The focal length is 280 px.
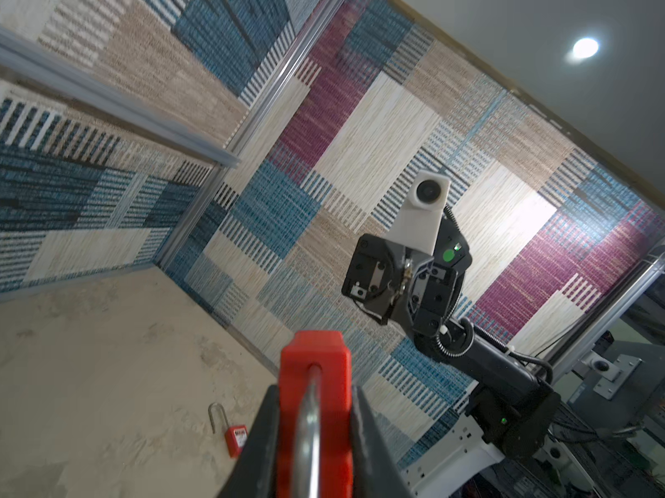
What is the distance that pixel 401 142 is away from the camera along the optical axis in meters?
0.752

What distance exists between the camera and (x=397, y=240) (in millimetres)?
281

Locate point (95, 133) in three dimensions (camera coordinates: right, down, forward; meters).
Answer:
(-0.396, -0.181, 0.443)

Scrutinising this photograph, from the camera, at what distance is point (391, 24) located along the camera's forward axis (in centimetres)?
73.1

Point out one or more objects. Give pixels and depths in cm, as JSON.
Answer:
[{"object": "silver shackle", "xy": [309, 414], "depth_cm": 7.4}]

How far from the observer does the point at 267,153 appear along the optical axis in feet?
2.611

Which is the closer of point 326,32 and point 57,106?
point 57,106

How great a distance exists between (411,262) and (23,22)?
0.483 meters

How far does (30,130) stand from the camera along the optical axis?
0.364 m

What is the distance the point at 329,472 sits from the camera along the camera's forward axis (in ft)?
0.200

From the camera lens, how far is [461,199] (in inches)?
29.66

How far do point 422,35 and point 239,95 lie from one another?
0.495 meters

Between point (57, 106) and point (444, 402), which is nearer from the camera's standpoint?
point (57, 106)

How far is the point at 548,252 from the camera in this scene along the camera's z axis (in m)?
0.753

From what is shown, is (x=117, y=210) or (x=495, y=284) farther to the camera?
(x=495, y=284)

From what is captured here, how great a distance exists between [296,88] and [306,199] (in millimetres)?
292

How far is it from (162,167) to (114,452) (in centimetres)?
51.3

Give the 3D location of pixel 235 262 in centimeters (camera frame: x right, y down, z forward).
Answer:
(-29.7, 3.6, 84.1)
